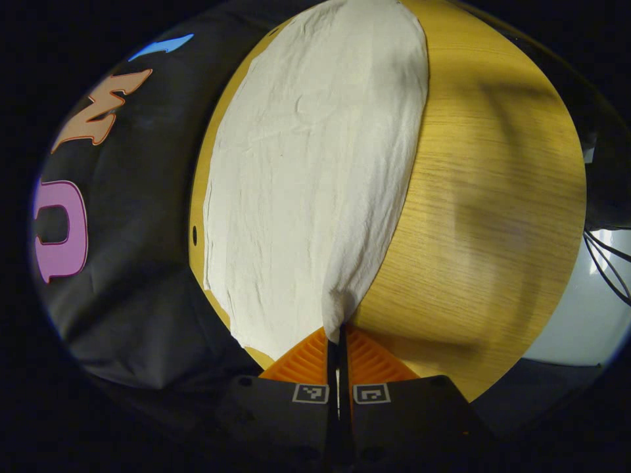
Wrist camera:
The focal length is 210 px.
Operator: Which sits closer to the camera, the surface at (x=297, y=230) or the surface at (x=512, y=239), in this frame? Answer in a sentence.
Robot: The surface at (x=512, y=239) is the nearer one.
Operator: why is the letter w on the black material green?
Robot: it's not green, the w is a brownish orange.
Operator: Is it the surface at (x=189, y=220) or the surface at (x=298, y=104) that's farther from the camera? Answer in a sentence.
Robot: The surface at (x=189, y=220) is farther.
Operator: Please compute the straight-line distance between the surface at (x=441, y=316) and the point seen at (x=309, y=171). Give it in inches. Tell me briefly.
Robot: About 5.2 inches.
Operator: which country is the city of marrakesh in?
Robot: morocco
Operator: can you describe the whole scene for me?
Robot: a gripper with orange fingers is at the edge of a piece of white fabric lying on a light wooden surface. on the left there's black material with colorful letters on it, and some dark cables show on the right. the view is round and dark at the corners, like a fisheye lens.
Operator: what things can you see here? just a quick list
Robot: white cloth, wooden table, orange and black gripper, black material with colorful letters, dark cables
